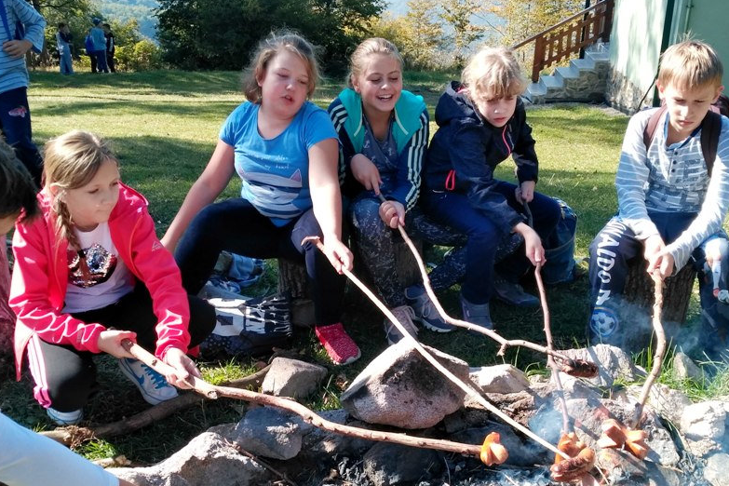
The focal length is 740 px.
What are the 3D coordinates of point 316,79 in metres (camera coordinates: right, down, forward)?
(-0.23, -0.78, 3.55)

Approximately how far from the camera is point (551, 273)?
4.07m

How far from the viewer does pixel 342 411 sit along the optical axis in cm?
261

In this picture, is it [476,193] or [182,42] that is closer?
[476,193]

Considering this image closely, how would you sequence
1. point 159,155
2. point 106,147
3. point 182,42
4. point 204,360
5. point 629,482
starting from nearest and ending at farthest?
point 629,482
point 106,147
point 204,360
point 159,155
point 182,42

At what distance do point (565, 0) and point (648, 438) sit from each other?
2089 cm

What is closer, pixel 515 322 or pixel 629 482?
pixel 629 482

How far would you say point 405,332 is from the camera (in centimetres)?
239

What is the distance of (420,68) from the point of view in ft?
66.4

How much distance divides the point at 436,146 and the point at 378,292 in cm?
80

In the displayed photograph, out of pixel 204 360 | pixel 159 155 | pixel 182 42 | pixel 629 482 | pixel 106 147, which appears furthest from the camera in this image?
pixel 182 42

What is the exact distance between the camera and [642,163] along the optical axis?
3314 millimetres

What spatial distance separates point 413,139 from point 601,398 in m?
1.70

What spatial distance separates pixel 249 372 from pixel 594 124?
8344 millimetres

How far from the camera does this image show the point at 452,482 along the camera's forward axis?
7.56 ft

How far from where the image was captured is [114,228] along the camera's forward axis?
2878mm

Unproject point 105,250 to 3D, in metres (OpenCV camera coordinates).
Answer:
(-1.01, 0.03, 2.91)

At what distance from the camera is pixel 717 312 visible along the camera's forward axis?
3205 millimetres

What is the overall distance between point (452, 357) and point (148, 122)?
8545mm

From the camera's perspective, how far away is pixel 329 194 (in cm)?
323

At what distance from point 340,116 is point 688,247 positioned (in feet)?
5.67

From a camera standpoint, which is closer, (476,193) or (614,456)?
(614,456)

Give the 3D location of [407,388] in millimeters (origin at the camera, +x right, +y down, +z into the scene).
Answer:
(140, 474, 2381)
